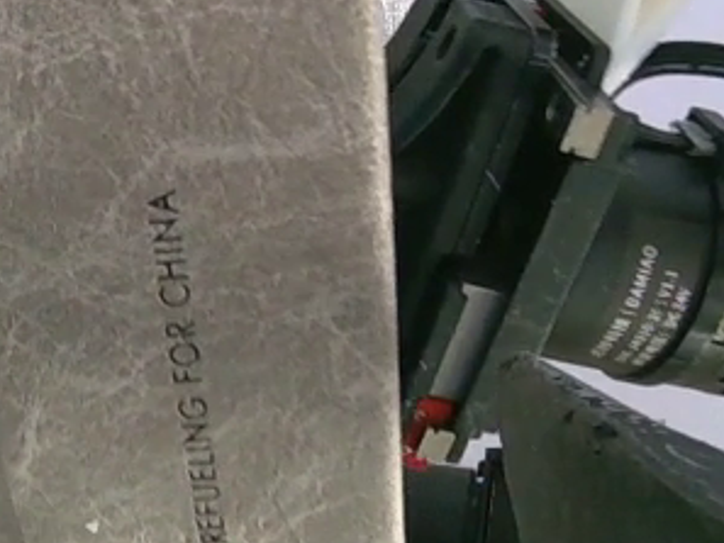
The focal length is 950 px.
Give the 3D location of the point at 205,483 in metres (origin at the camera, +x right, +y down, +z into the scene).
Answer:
(-0.026, 0.035, 0.154)

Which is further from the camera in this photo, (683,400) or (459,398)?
(683,400)

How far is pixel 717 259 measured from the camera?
210 mm

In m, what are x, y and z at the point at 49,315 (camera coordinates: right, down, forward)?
(-0.046, 0.006, 0.135)

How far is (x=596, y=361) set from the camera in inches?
8.76

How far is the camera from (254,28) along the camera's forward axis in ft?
0.382

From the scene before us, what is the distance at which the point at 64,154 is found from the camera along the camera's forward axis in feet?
0.401

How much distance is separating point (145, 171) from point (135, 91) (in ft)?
0.037

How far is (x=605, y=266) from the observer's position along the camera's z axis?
0.679ft

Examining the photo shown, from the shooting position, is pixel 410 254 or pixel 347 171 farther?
pixel 410 254

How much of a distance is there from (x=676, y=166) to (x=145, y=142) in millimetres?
133

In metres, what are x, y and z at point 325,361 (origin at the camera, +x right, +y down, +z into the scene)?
(-0.006, 0.013, 0.143)

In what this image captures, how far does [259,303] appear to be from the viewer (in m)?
0.136

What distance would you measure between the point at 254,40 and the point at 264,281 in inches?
1.38

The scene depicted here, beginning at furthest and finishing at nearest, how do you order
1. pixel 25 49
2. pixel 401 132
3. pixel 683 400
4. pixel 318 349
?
pixel 683 400 → pixel 401 132 → pixel 318 349 → pixel 25 49

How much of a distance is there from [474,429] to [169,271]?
0.102 metres

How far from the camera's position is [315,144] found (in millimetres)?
125

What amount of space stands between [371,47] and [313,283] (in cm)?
3.5

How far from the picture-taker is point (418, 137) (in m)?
0.190

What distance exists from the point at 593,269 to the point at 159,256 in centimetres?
10.7

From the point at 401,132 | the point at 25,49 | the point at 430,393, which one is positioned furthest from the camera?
the point at 430,393

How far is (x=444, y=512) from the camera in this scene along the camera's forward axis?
543 mm

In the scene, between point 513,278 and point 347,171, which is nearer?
point 347,171
